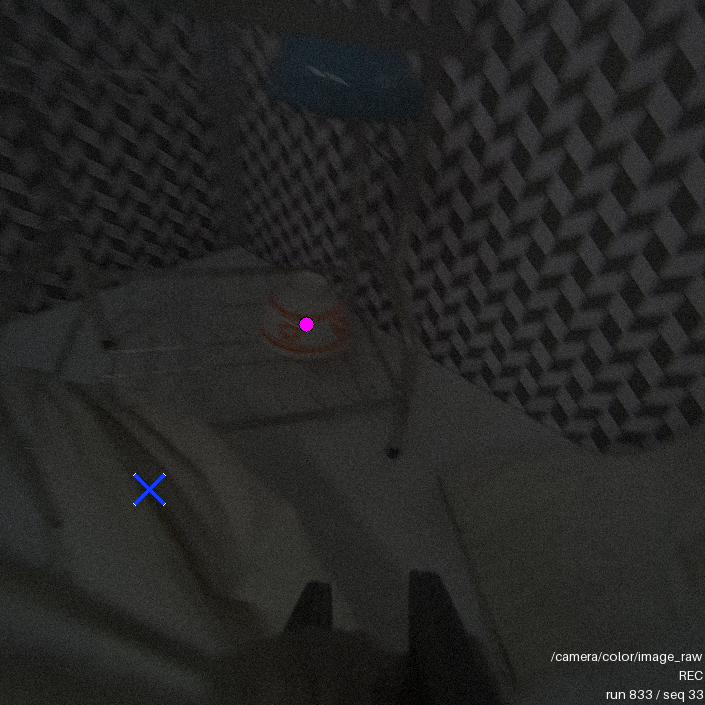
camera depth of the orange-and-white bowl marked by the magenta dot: 45.3 cm.
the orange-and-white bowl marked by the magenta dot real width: 10.0 cm.
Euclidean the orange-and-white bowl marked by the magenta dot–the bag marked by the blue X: 28.3 cm.
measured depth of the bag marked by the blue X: 19.5 cm.
